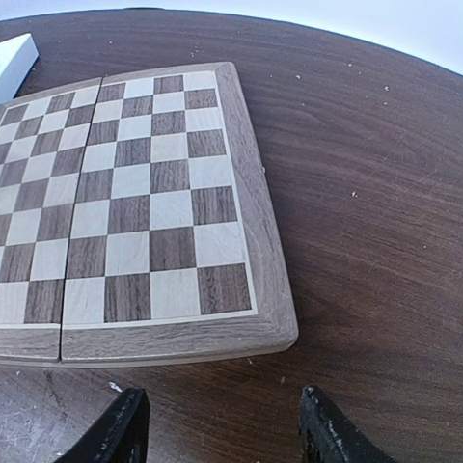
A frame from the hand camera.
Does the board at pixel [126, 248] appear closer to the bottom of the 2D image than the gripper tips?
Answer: no
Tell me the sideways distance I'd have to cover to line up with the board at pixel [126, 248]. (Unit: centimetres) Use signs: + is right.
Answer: -6.0
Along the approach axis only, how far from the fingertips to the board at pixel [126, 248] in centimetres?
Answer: 12.4
